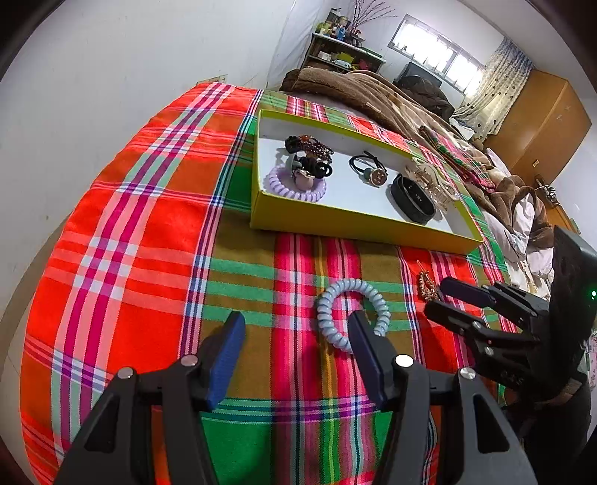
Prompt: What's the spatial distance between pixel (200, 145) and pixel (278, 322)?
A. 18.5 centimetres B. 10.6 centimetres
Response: A

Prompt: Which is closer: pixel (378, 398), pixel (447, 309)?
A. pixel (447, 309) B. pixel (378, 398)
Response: B

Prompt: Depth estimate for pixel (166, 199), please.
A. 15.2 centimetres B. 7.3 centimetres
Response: A

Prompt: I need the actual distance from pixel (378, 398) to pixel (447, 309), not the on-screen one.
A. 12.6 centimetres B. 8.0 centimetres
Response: A

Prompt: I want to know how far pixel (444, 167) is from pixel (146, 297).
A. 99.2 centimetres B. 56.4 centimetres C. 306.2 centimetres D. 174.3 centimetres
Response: B

